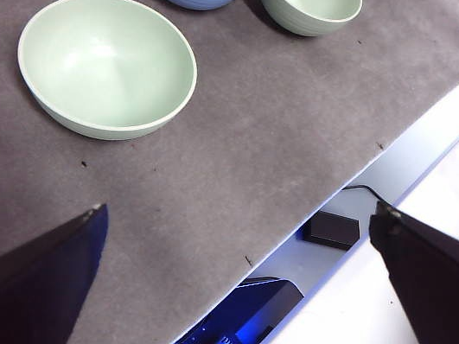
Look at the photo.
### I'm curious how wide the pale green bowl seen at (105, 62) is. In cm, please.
That'd be about 13.4 cm.

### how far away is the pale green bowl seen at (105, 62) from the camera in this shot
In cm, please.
37.1 cm from the camera.

